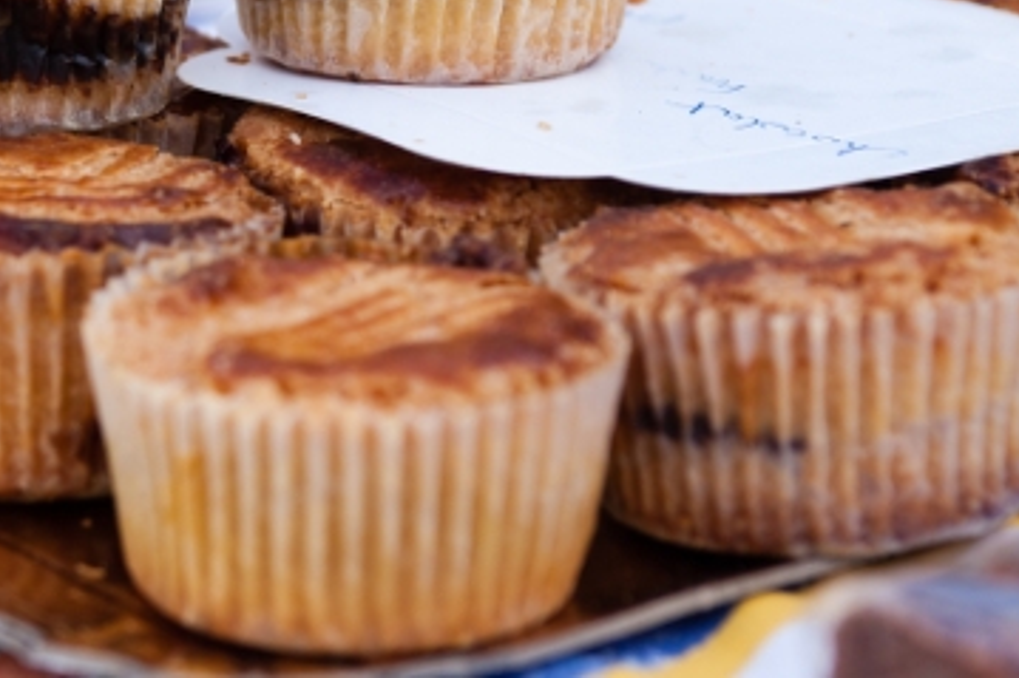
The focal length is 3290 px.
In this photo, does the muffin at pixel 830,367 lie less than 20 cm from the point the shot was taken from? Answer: no
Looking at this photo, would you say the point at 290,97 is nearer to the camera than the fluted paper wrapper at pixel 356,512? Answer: no
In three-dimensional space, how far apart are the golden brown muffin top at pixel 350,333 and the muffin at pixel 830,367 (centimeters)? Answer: Just about 6.9 cm.
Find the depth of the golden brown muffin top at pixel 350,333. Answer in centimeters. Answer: It's 46.4 cm away.
